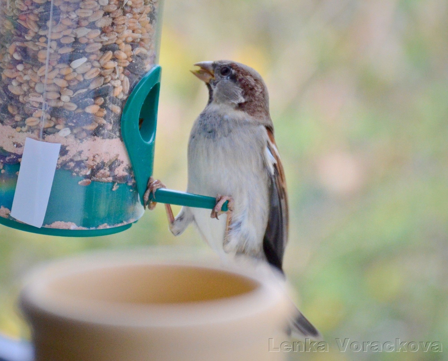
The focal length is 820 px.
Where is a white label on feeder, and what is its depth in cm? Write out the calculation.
Position in the image: (35, 181)
Opposite edges: (26, 222), (43, 142)
Size in pixels = sqrt((43 - 26)**2 + (222 - 142)**2) = 82 px
Actual size ~ 3.6 cm
Distance from the camera = focal length * actual size / size in pixels = 820 * 3.6 / 82 = 36.0 cm
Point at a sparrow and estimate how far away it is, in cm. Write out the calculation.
Position in the image: (238, 174)
Opposite edges: (215, 62), (291, 331)
Size in pixels = sqrt((291 - 215)**2 + (331 - 62)**2) = 280 px
Actual size ~ 15.4 cm
Distance from the camera = focal length * actual size / size in pixels = 820 * 15.4 / 280 = 45.1 cm
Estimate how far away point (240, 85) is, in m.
0.459
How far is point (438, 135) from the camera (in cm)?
56.8
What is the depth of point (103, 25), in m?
0.371
